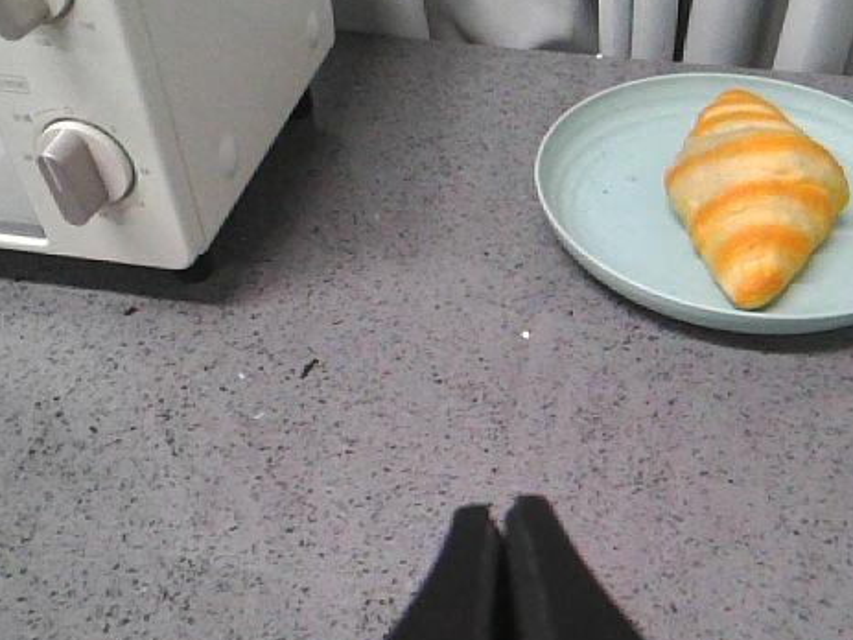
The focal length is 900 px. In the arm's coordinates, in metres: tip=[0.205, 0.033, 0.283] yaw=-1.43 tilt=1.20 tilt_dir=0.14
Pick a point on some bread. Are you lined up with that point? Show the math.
Bread: pixel (758, 192)
Going straight down, the gripper lands: below the picture
Error right in the picture: about 0.117 m
Error up in the picture: about 0.275 m
Picture right, in the arm's axes = (cos(yaw), sin(yaw)) = (cos(-1.43), sin(-1.43)) = (0.140, -0.990)
Picture up, in the arm's axes = (-sin(yaw), cos(yaw)) = (0.990, 0.140)
Move = error right * picture right + error up * picture up = 0.117 * (0.140, -0.990) + 0.275 * (0.990, 0.140) = (0.289, -0.077) m
Target = tip + move = (0.205, 0.033) + (0.289, -0.077) = (0.494, -0.044) m
Length of the move = sqrt(0.289^2 + (-0.077)^2) = 0.299 m
Lined up (within 0.02 m)? 0.299 >= 0.02, so no
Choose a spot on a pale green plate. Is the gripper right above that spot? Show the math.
Pale green plate: pixel (610, 196)
Going straight down, the gripper lands: below the picture
Error right in the picture: about 0.059 m
Error up in the picture: about 0.328 m
Picture right, in the arm's axes = (cos(yaw), sin(yaw)) = (cos(-1.43), sin(-1.43)) = (0.140, -0.990)
Picture up, in the arm's axes = (-sin(yaw), cos(yaw)) = (0.990, 0.140)
Move = error right * picture right + error up * picture up = 0.059 * (0.140, -0.990) + 0.328 * (0.990, 0.140) = (0.333, -0.012) m
Target = tip + move = (0.205, 0.033) + (0.333, -0.012) = (0.538, 0.021) m
Length of the move = sqrt(0.333^2 + (-0.012)^2) = 0.333 m
Lined up (within 0.02 m)? 0.333 >= 0.02, so no
